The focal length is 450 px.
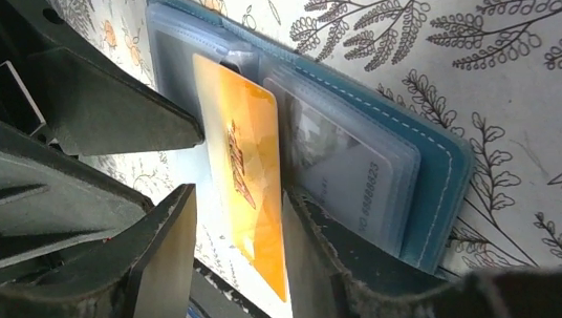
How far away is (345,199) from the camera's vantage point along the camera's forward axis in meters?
0.134

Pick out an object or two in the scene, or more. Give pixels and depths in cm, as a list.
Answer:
- whitish card [343,168]: 13.0 cm

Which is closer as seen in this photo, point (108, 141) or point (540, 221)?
point (540, 221)

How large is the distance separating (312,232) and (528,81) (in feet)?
0.168

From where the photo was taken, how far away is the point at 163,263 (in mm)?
88

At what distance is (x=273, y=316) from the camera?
23.7 cm

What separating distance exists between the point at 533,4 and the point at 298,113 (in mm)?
70

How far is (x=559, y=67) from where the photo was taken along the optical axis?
8.4 centimetres

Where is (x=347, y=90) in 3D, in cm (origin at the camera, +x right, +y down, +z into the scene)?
(1.8, -1.8, 12.3)

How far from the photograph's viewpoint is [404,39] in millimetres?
107

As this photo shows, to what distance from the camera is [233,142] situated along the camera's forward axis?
16.2 cm

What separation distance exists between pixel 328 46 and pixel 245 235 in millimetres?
88

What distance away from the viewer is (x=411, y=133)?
112 millimetres

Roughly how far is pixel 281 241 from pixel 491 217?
7.7 centimetres

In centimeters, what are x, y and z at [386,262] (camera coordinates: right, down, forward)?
(1.9, 1.9, 8.4)

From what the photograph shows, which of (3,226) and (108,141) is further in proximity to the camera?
(108,141)

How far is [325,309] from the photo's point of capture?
2.92 inches

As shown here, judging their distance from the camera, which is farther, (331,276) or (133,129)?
(133,129)
